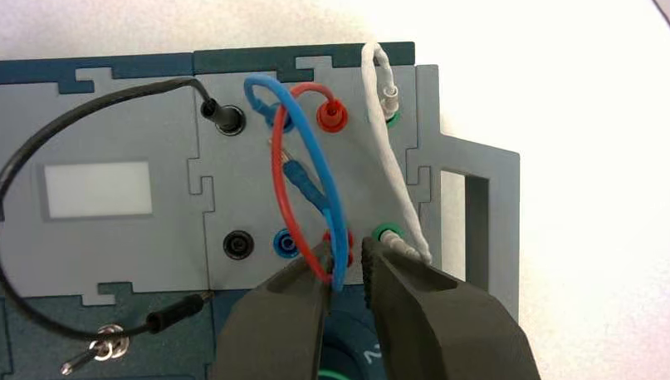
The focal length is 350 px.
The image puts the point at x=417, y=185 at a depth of 0.160 m.
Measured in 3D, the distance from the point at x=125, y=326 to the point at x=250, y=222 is 0.079 m.
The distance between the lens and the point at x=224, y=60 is 0.154 m.
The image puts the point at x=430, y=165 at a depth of 0.160 m.
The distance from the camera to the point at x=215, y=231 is 0.160 m.
